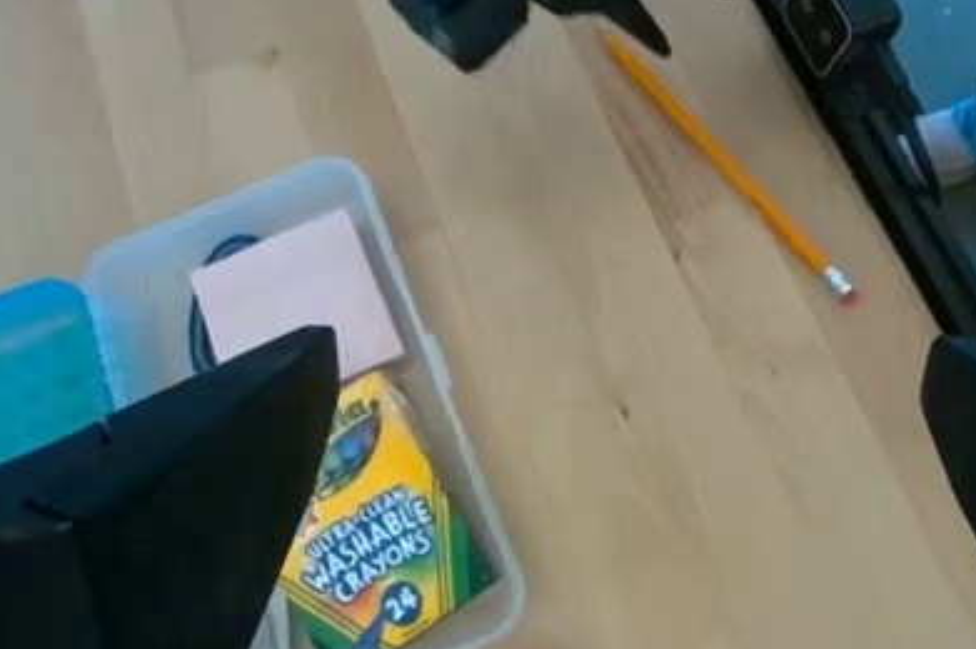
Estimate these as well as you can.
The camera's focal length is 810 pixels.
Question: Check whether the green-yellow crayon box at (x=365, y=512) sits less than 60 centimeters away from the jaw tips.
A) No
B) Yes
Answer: B

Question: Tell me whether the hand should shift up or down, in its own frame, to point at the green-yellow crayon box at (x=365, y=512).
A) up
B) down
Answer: B

